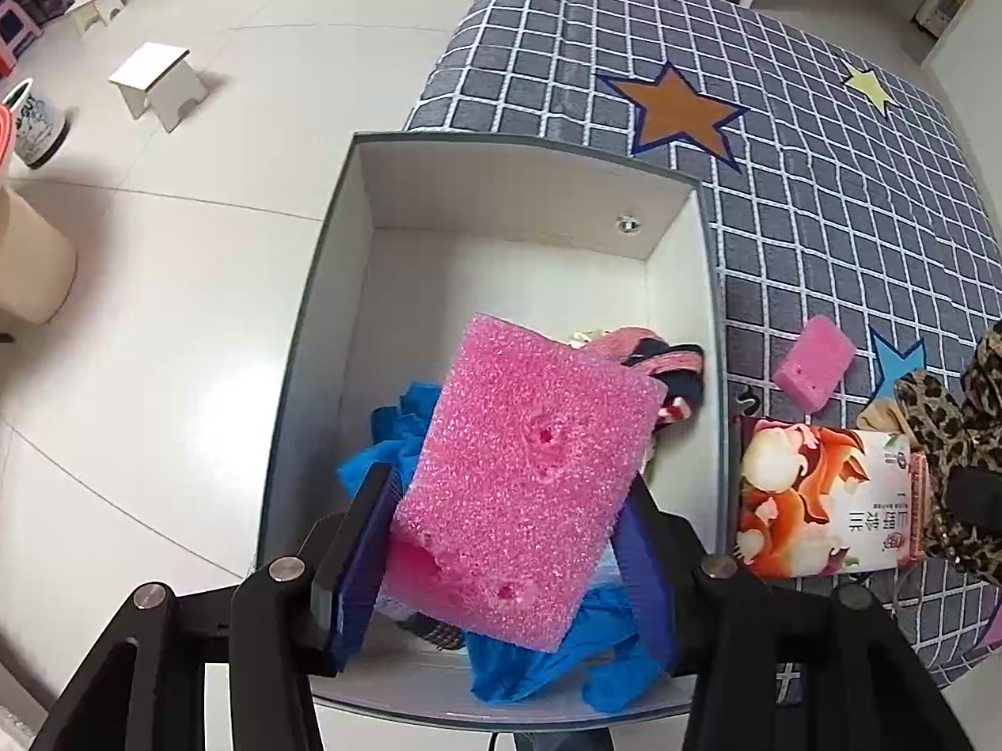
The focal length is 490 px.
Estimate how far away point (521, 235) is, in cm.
31.7
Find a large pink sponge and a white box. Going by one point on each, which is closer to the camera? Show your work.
Large pink sponge: at (537, 438), depth ≈ 10.5 cm
White box: at (440, 227), depth ≈ 31.6 cm
Compare the depths: 10.5 < 31.6
Closer: large pink sponge
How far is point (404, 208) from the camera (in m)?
0.29
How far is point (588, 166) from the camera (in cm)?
25.2
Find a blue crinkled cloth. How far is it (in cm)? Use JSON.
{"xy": [506, 674], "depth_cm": 18.2}
